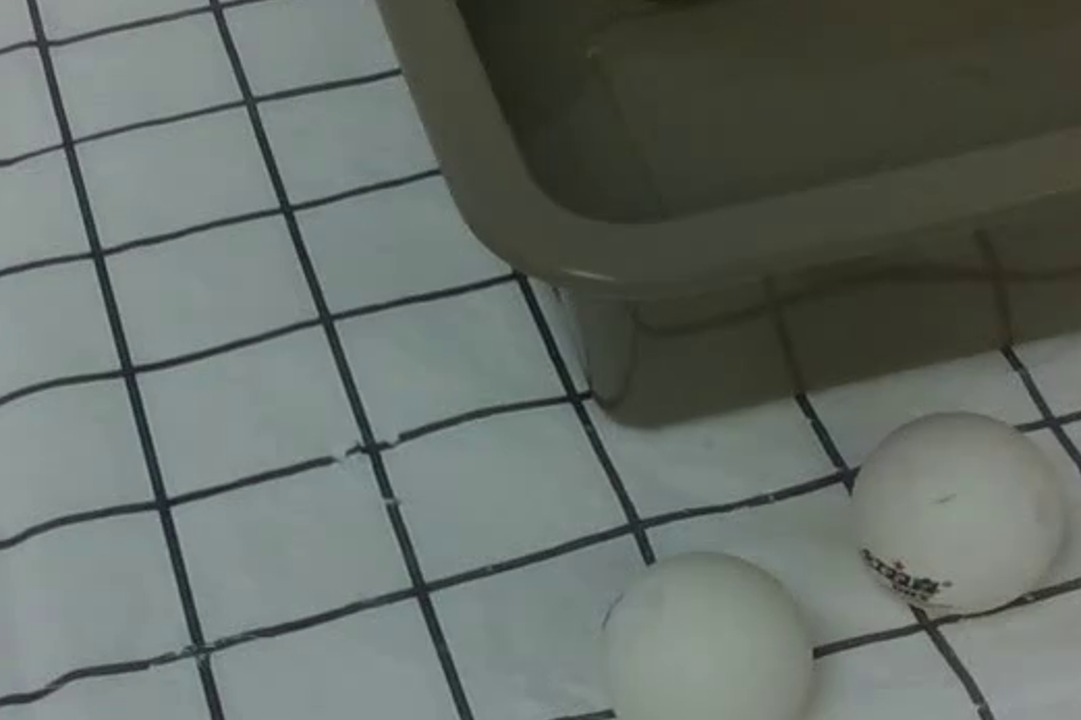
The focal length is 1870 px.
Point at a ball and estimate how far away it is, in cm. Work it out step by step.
Location: (710, 650)
Endpoints: (602, 660), (812, 660)
Size in pixels = 812 - 602 = 210 px
True size ≈ 3.9 cm
Depth = focal length * true size / size in pixels = 1870 * 3.9 / 210 = 34.7 cm
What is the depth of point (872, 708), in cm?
37.3
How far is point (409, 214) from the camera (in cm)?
46.5
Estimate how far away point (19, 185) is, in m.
0.480
